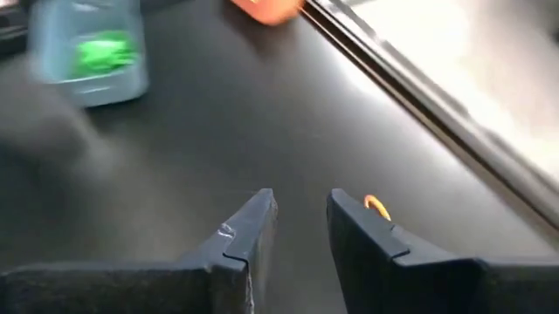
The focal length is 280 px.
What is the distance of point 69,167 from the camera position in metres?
0.322

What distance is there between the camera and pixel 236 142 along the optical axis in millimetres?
358

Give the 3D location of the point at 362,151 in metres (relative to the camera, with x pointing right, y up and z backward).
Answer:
(0.108, 0.007, -0.372)

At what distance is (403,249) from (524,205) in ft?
1.340

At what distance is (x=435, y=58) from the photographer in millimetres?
1761

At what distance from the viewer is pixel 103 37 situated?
396 mm

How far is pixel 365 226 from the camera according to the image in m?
0.074

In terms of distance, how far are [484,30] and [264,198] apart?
8.167 feet

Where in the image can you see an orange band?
(376, 206)

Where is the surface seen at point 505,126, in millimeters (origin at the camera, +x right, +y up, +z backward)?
(1249, 168, -1552)

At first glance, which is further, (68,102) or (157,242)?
(68,102)

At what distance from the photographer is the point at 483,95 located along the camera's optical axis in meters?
1.648

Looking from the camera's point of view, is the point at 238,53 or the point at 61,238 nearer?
the point at 61,238

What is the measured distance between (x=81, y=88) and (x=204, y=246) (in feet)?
1.142

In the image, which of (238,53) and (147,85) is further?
(238,53)

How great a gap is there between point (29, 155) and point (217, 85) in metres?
0.236

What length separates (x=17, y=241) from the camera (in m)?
0.281

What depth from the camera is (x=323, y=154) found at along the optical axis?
0.363m
